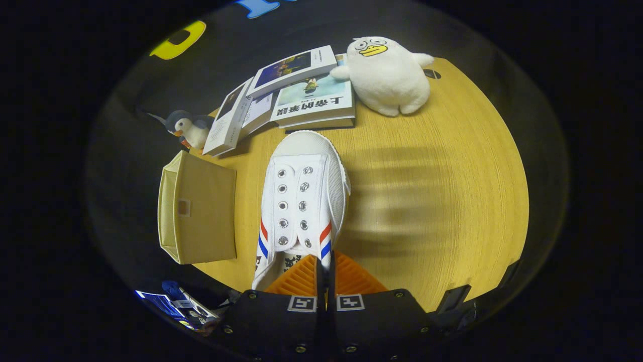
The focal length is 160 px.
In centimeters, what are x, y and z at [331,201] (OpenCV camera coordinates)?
(0.4, 1.3, 13.3)

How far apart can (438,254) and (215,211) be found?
0.48 m

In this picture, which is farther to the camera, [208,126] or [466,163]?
[208,126]

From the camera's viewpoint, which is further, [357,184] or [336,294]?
[357,184]

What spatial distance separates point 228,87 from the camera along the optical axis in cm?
52.6

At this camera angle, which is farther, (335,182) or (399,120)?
(399,120)

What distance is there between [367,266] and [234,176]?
407 mm

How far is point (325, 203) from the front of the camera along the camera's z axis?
0.13m

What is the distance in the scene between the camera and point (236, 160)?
1.382 feet

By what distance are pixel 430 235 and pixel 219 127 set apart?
1.884ft

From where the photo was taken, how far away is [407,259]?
235 millimetres

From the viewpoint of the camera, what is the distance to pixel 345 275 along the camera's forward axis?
0.10 m

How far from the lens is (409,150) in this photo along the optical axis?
0.878ft

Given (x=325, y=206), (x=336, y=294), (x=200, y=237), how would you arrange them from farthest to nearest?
(x=200, y=237) > (x=325, y=206) > (x=336, y=294)

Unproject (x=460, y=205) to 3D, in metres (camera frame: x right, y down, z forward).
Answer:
(0.234, 0.036, 0.219)

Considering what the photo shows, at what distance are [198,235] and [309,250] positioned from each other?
0.30m

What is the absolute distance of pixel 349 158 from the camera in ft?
1.00

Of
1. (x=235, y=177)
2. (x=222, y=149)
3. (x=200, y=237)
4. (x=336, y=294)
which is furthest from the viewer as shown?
(x=235, y=177)

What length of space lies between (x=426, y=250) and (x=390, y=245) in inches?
2.69

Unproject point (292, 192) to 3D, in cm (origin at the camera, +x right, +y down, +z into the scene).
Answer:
(-3.0, 0.5, 14.1)

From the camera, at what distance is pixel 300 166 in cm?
14.5

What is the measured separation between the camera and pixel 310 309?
5.6 cm

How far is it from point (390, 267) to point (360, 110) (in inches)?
14.19
